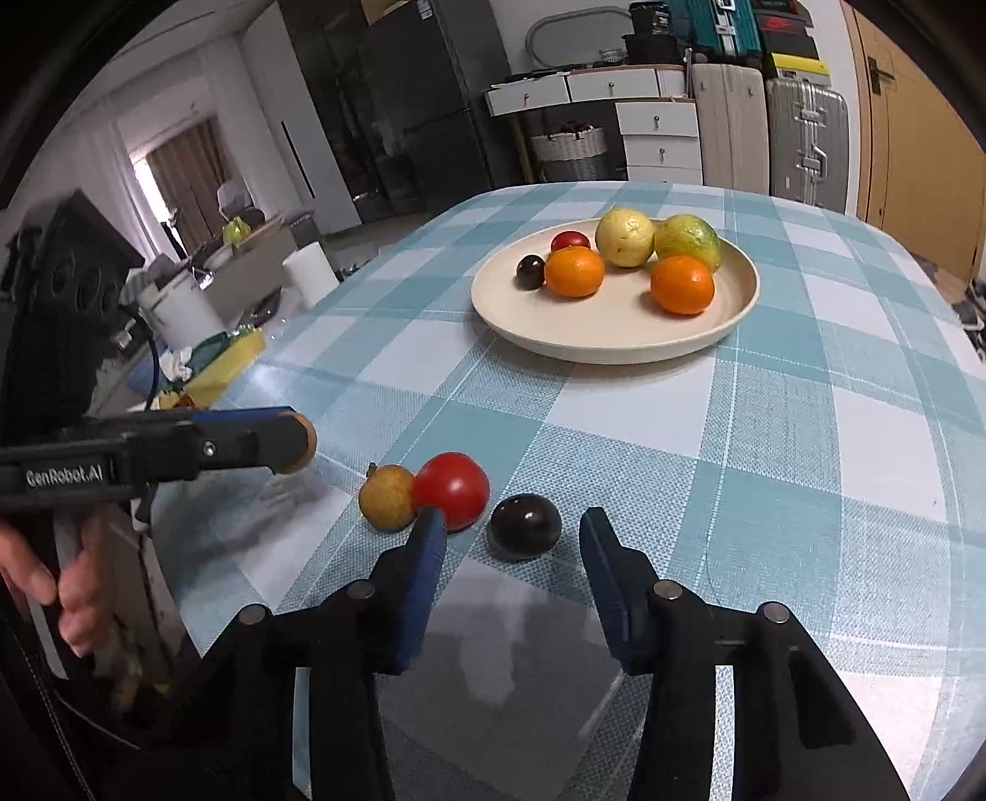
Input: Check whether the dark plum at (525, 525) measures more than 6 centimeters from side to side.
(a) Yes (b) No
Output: b
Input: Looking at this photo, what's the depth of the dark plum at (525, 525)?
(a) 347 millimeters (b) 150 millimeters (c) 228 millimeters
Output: b
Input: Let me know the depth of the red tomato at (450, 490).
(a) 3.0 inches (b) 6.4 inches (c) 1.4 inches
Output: b
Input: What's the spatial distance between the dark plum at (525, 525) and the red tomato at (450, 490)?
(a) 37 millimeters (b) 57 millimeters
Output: a
